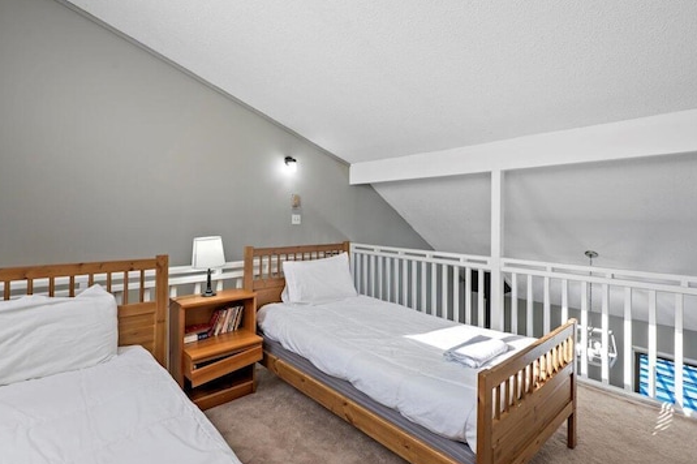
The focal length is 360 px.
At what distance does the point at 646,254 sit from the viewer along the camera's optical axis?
139 inches

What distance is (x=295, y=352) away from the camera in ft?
8.64

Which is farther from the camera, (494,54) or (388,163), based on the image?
(388,163)

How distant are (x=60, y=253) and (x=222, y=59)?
2044 millimetres

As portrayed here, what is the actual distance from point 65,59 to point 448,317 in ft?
14.9

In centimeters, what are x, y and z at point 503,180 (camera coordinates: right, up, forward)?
(145, 48, 331)

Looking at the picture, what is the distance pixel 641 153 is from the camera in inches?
95.9

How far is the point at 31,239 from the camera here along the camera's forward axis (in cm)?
275

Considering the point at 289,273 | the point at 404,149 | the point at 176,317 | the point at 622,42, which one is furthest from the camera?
the point at 404,149

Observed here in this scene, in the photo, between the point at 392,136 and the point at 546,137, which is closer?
the point at 546,137

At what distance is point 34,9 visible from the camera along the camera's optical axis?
2780 mm

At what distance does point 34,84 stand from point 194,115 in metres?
1.14

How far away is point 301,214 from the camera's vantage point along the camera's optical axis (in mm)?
4233

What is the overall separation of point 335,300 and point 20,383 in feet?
7.15

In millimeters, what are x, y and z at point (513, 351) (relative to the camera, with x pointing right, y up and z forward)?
(1007, -725, 2139)

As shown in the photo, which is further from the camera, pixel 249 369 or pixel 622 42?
pixel 249 369

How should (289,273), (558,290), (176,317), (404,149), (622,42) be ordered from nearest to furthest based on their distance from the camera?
1. (622,42)
2. (176,317)
3. (289,273)
4. (404,149)
5. (558,290)

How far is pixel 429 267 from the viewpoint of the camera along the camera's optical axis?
5688mm

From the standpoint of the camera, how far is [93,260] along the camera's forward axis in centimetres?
298

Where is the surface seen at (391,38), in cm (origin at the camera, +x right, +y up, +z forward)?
(29, 129, 240)

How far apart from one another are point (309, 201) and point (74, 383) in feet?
9.45

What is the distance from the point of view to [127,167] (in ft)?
10.3

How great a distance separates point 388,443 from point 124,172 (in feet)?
9.72
